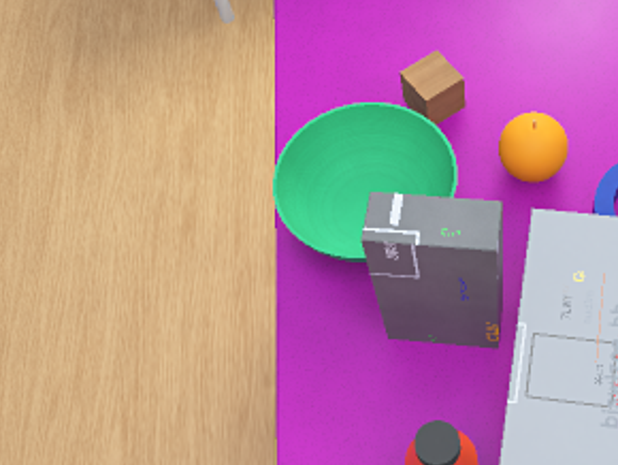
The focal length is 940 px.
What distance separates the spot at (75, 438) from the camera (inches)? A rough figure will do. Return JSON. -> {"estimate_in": 63}
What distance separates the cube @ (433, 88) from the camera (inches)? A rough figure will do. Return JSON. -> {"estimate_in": 34}
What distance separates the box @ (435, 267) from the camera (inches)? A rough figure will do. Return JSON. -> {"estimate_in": 26}
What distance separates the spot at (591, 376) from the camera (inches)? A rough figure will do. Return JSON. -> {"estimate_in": 25}
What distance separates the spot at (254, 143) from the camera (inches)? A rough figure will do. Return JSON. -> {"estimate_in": 72}
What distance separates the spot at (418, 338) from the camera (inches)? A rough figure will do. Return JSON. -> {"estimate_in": 31}
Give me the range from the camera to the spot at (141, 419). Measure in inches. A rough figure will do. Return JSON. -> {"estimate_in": 63}
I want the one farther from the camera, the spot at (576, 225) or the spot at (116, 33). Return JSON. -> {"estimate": "spot at (116, 33)"}
